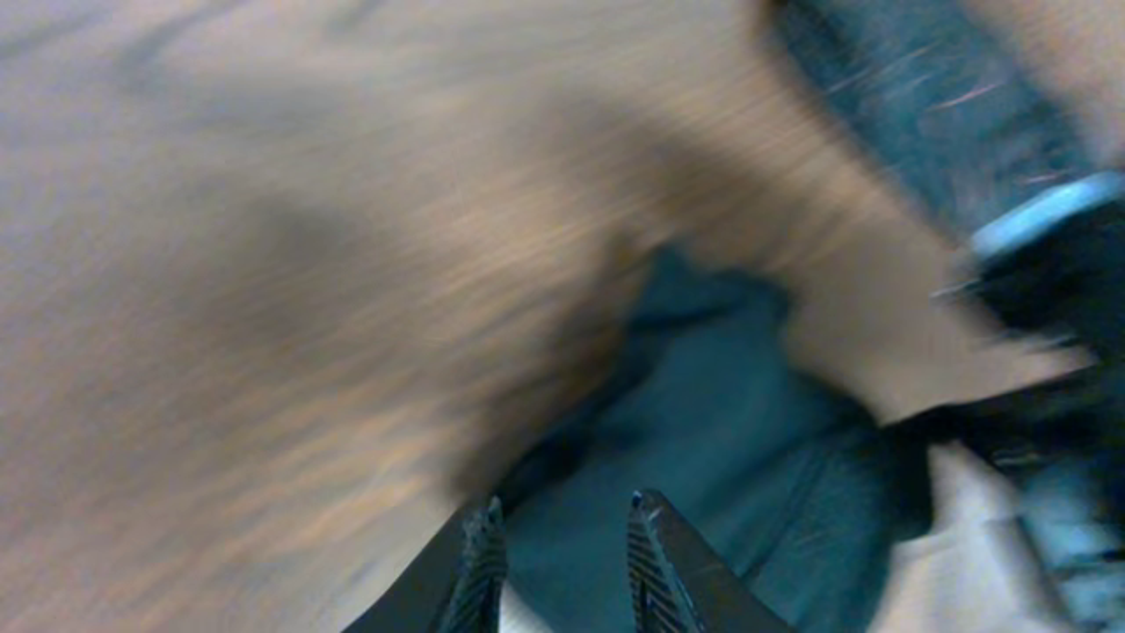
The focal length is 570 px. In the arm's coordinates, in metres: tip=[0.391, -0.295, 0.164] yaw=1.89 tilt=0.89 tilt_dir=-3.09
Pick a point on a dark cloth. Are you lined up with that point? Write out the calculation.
Dark cloth: pixel (700, 359)
Spot straight below the gripper: (441, 538)
Error right in the picture ≈ 0.114 m
Error up in the picture ≈ 0.083 m
Picture right, in the arm's axes = (cos(yaw), sin(yaw)) = (cos(1.89), sin(1.89)) = (-0.314, 0.949)
Picture up, in the arm's axes = (-sin(yaw), cos(yaw)) = (-0.949, -0.314)
Move = error right × picture right + error up × picture up = 0.114 × (-0.314, 0.949) + 0.083 × (-0.949, -0.314) = (-0.115, 0.082) m
Target = tip + move = (0.391, -0.295) + (-0.115, 0.082) = (0.276, -0.213) m
Distance to move = √((-0.115)² + 0.082²) = 0.141 m
Lined up (within 0.02 m)? 0.141 ≥ 0.02, so no
